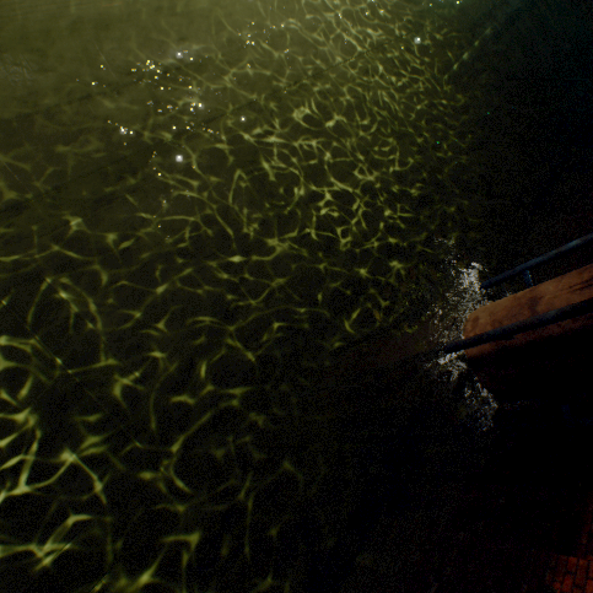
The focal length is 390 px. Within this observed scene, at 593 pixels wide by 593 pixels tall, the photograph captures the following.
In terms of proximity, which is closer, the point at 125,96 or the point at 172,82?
the point at 125,96

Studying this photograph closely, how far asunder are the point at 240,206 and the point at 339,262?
2470mm

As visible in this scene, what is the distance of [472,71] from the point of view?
13.8 meters

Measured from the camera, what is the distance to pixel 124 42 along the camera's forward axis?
7658mm

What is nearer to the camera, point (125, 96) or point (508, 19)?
point (125, 96)

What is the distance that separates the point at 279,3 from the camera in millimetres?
9933

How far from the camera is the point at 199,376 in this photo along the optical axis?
7.00m

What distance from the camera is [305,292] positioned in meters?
8.27

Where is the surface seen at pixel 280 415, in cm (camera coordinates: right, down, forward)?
(-24, 201, 703)

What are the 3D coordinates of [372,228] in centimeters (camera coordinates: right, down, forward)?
(193, -172, 960)

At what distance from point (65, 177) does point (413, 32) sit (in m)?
13.0

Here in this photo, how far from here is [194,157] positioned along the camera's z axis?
322 inches

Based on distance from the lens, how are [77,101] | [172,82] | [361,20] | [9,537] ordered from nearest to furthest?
[9,537]
[77,101]
[172,82]
[361,20]

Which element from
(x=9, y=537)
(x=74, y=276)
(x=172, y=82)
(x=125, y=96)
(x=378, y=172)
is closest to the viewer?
(x=9, y=537)

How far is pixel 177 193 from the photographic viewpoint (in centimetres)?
789

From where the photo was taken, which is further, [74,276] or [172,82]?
[172,82]

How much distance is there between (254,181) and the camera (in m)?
8.53

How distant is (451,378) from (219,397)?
13.4 ft

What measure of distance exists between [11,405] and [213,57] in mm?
7759

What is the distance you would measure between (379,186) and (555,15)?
9.91 metres

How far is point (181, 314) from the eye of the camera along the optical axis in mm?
7227

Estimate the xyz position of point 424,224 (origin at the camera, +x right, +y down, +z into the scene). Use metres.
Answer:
(3.44, -1.96, 10.10)

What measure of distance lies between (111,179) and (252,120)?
3.53m
